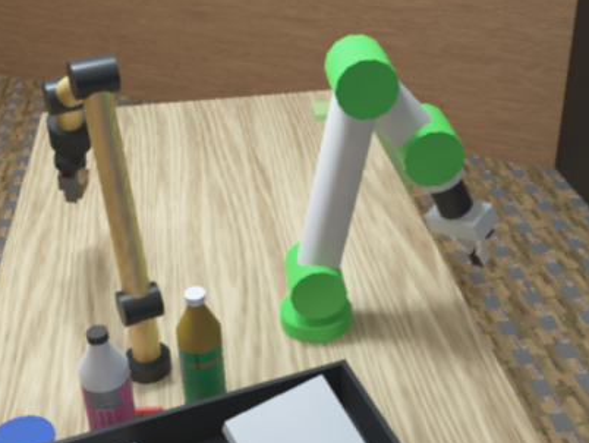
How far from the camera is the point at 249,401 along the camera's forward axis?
1266 millimetres

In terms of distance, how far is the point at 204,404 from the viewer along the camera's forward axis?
123.6 centimetres

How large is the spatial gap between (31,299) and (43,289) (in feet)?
0.113

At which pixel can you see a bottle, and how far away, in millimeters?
[199, 349], 1248 millimeters

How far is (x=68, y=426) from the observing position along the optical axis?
4.303ft

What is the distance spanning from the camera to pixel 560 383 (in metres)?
2.676

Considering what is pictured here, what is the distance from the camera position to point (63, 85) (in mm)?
1284

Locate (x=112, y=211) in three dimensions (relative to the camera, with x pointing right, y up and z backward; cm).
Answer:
(-27.1, 1.4, -127.0)

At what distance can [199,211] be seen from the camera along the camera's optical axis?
1850 millimetres

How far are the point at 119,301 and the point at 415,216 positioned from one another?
0.731 m

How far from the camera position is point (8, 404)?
1358 millimetres

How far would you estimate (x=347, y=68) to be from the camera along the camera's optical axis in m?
1.213

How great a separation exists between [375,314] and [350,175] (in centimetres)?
31.5

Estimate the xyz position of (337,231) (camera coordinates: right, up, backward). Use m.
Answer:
(0.070, -0.015, -1.374)

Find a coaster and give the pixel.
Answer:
[19, 436]
